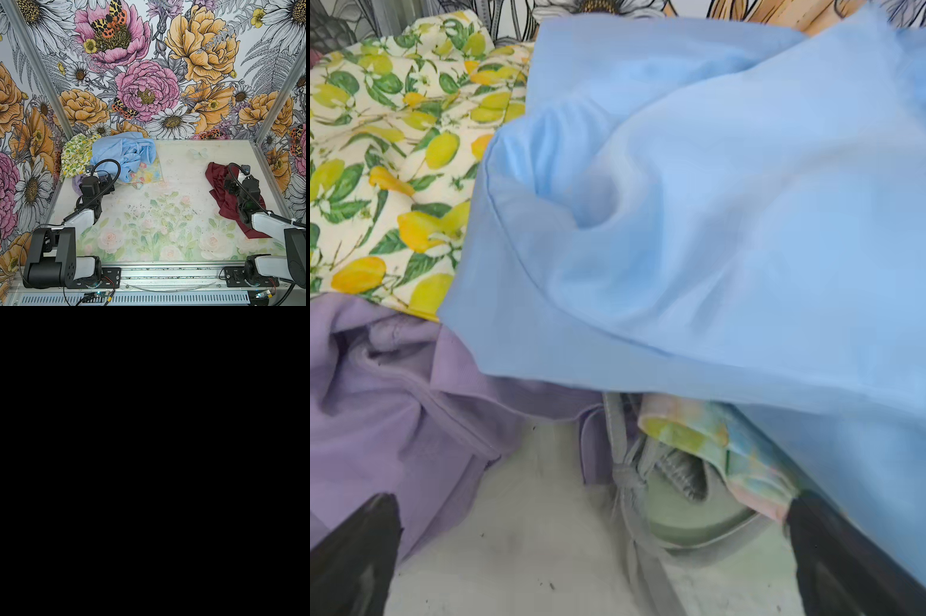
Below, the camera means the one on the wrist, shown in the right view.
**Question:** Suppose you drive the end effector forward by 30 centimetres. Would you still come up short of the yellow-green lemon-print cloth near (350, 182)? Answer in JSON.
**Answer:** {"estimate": false}

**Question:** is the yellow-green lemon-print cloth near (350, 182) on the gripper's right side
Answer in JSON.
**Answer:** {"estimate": false}

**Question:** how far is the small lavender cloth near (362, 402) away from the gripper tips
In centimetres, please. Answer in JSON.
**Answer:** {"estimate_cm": 12.6}

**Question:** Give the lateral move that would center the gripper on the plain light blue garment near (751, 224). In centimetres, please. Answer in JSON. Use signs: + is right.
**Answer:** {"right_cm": 4.8}

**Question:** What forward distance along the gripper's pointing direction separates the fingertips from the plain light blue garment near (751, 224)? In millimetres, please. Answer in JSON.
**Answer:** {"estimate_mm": 54}

